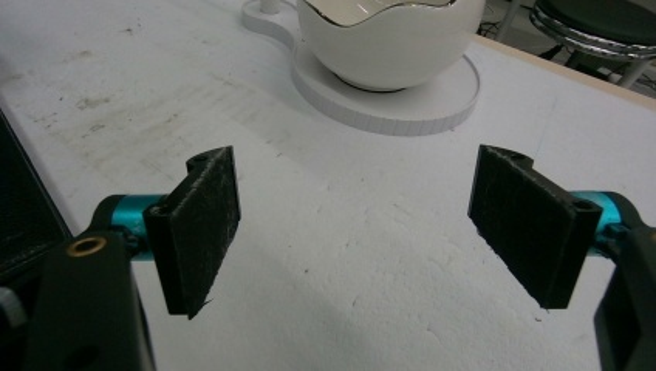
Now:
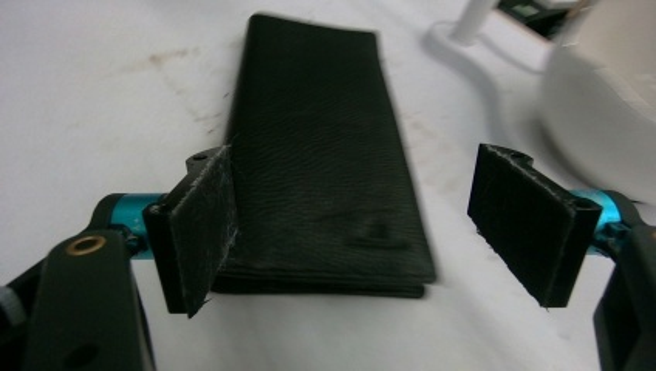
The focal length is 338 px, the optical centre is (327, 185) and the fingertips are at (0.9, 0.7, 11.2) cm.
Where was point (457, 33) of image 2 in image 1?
[263, 6]
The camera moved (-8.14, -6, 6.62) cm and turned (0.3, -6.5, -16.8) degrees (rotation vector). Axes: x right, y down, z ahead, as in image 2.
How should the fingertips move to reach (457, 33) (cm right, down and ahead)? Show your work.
Same point in image 1: (263, 6)
Lens distortion: small
With the camera's turn undone = (263, 6) rotated by (-0.3, 6.5, 16.8) degrees = (355, 4)
Disparity in x = 355 − 457 = -102 px
Pixels from centre = 355 − 327 = 28 px
Depth = (focal length × move right − pixels from centre × move ahead) / disparity = (338 × (-8.14) − 28 × 6.62) / (-102) = (-2751.32 − 185.36) / (-102) = -2936.68 / (-102) = 28.8 cm
Right of the camera ≈ 11.1 cm
Down from the camera ≈ -13.1 cm
From the fingertips = (right, down, depth) − fingertips = (11.1, -13.1, 28.8) − (0.9, 0.7, 11.2) = (10.2, -13.8, 17.6) cm
If I closed now, would that point be between the fingertips? no
